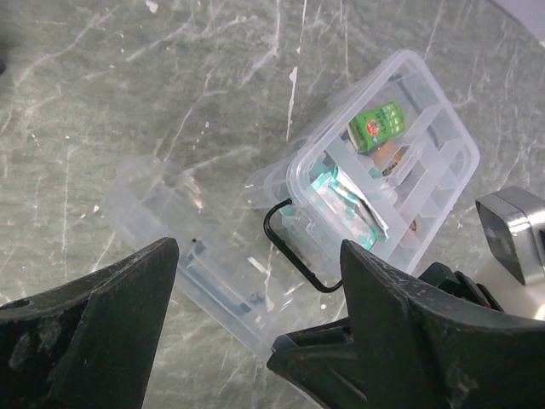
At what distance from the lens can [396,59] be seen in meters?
0.327

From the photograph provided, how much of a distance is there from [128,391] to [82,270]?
0.250 meters

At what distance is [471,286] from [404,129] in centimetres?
18.5

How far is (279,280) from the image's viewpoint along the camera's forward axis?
40.0cm

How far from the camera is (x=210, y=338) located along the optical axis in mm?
360

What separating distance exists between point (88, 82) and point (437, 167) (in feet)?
1.175

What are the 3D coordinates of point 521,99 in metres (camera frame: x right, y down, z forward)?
(0.497, -0.214, 0.656)

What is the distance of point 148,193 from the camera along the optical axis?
340 millimetres

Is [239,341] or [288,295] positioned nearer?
[239,341]

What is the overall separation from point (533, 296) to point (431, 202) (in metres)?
0.171

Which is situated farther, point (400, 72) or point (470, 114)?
point (470, 114)

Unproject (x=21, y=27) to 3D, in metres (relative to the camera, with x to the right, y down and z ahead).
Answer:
(-0.227, -0.162, 0.300)

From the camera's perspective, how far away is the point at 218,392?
14.17 inches

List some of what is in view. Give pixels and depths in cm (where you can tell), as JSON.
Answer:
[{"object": "green packet", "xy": [379, 127], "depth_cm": 31.4}, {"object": "clear medicine kit", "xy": [430, 162]}]

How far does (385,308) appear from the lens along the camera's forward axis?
0.090 metres

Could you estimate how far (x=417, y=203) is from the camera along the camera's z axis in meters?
0.323

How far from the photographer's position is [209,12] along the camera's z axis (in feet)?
1.244

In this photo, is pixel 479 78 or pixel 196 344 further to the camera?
pixel 479 78
